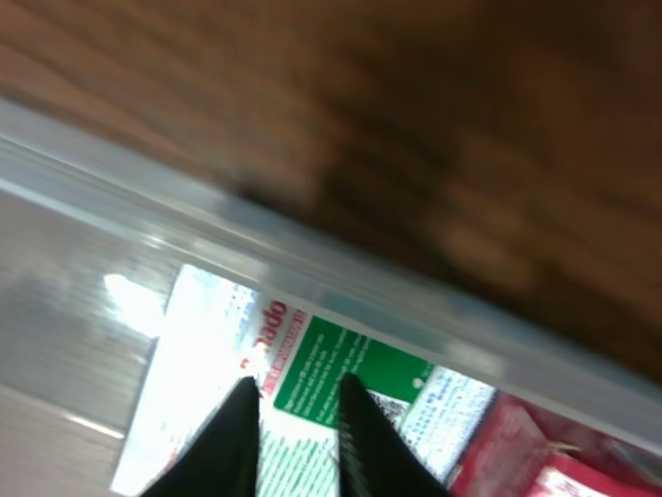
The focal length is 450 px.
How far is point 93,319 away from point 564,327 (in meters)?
0.18

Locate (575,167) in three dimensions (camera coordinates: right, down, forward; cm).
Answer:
(8.8, -2.9, 16.7)

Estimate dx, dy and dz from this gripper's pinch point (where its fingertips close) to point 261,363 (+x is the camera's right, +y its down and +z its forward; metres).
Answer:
(-0.014, 0.001, 0.042)

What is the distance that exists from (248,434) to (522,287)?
0.13 meters

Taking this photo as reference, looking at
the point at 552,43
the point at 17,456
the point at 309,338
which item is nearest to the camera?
the point at 309,338

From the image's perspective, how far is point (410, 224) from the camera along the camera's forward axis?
16.8 cm

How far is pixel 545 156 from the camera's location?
0.543 feet

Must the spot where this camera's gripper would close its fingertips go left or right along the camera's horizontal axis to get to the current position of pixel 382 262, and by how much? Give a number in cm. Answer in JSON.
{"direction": "right", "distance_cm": 2.6}

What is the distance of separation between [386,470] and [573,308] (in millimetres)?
146

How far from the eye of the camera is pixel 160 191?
0.16m

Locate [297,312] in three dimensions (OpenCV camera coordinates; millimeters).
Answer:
(-11, 19, 136)

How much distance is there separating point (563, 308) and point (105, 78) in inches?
7.47

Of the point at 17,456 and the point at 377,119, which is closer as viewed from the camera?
the point at 377,119

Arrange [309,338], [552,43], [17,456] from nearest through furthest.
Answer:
[309,338]
[552,43]
[17,456]

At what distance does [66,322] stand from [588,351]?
20.7 cm

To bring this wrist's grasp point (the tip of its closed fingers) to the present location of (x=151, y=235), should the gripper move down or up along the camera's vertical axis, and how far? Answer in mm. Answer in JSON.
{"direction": "up", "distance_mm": 39}

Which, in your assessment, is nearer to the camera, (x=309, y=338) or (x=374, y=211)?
(x=309, y=338)

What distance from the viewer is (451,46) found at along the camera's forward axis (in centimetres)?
15.5

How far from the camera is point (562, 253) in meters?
0.17

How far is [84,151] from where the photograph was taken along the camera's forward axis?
0.15 meters

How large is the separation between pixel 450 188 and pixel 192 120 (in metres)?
0.10

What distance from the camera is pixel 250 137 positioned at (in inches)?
6.20

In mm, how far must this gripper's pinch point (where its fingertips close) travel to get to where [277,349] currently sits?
43

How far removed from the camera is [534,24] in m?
0.15

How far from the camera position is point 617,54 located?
15.9 centimetres

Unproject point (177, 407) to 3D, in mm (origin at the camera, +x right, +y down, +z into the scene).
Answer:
(-50, 52, 142)

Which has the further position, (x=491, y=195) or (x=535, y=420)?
(x=491, y=195)
